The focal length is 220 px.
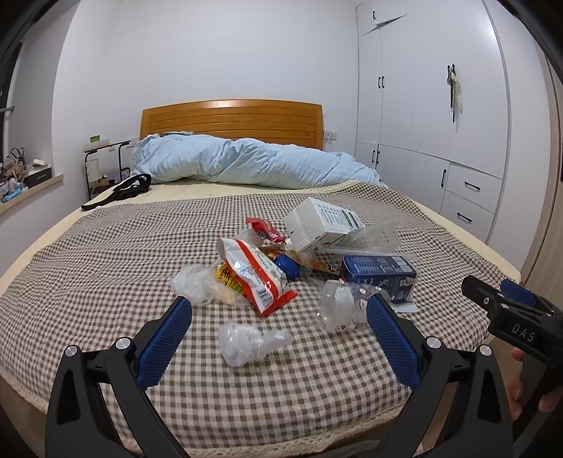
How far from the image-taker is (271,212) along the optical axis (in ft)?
2.257

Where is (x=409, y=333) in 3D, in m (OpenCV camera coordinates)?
(0.054, 0.039, 0.071)

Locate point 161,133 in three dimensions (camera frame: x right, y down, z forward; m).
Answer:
(-1.066, -0.937, 1.600)

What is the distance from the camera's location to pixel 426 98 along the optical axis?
3.387 feet

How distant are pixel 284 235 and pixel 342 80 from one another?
7.098 feet

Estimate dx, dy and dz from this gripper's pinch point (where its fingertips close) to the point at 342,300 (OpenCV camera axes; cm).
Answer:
(7.8, 4.2, 11.7)

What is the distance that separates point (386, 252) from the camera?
373mm

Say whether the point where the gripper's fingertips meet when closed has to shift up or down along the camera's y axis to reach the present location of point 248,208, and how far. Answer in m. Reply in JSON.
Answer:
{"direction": "up", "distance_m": 0.128}

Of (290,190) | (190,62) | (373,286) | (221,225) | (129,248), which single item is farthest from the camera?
(190,62)

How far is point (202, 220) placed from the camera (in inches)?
24.68

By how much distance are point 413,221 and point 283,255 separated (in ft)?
1.851

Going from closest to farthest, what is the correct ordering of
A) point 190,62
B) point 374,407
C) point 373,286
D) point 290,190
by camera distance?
point 374,407 < point 373,286 < point 290,190 < point 190,62

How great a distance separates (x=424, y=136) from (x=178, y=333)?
5.653 ft

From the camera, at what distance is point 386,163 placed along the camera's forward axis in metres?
1.669

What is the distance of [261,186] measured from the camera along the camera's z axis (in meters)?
1.024

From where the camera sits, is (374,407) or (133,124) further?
(133,124)

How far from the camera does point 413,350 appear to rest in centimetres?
6.2

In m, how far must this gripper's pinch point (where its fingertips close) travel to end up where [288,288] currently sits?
0.214

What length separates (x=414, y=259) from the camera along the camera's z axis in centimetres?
46.0

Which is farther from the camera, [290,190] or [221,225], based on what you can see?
[290,190]

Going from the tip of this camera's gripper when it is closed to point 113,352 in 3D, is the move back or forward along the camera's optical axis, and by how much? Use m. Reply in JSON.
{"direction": "back", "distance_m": 0.077}

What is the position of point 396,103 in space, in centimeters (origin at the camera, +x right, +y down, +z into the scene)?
(98.7, -112.4, 136.9)

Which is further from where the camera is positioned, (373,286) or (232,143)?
(232,143)

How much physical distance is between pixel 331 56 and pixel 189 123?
160.7 cm

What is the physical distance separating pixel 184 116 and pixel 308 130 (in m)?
1.167

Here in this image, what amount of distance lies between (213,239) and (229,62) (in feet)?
6.419

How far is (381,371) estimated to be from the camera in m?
0.207
